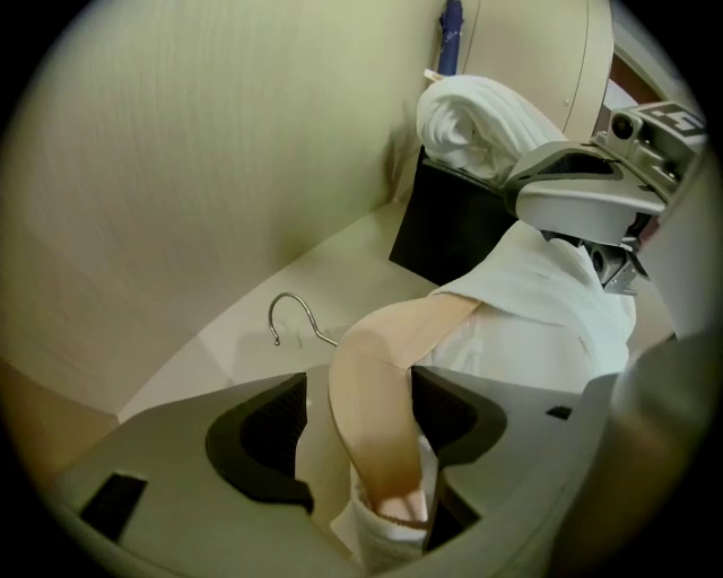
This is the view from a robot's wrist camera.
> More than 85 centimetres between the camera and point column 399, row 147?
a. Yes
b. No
b.
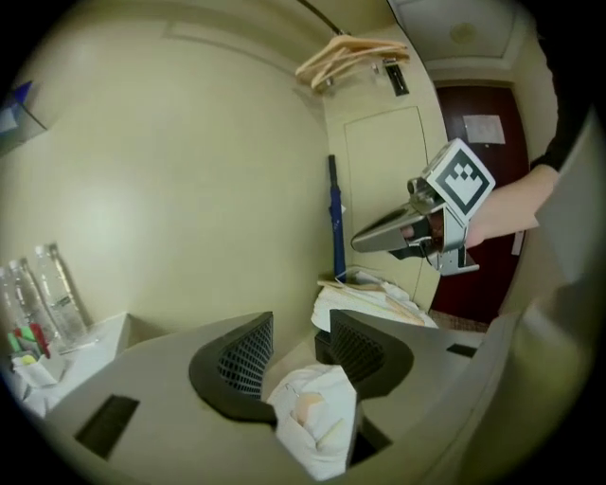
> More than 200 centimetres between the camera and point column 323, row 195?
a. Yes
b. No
b.
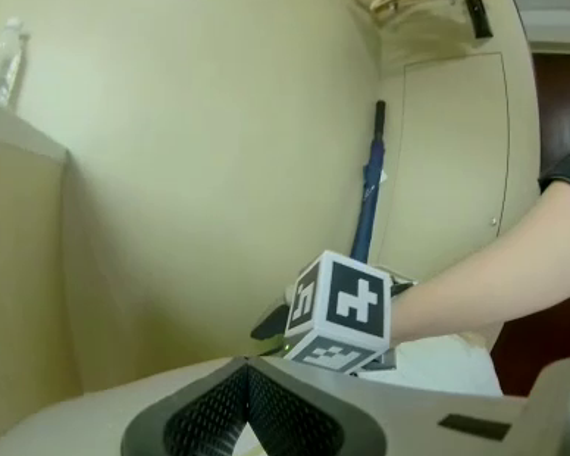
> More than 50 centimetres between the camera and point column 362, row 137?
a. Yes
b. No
a.
